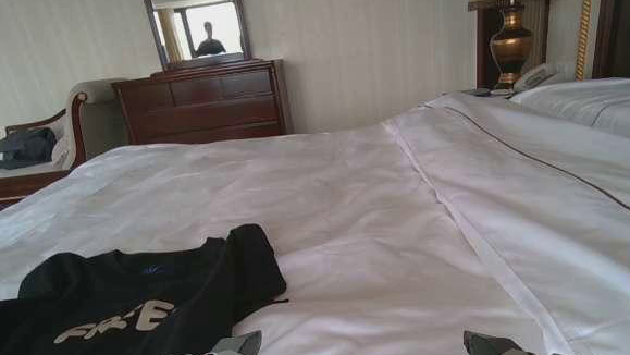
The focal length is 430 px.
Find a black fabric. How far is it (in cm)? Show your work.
Pixel: (25, 148)
Endpoints: (24, 131), (29, 164)
Size in the image = √((29 − 24)² + (164 − 131)²) = 33 px
Physical size ≈ 24.5 cm
Depth = focal length × physical size / size in the image = 430 × 24.5 / 33 = 319.2 cm
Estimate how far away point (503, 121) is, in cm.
104.0
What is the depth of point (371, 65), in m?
3.41
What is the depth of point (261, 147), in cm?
151.1
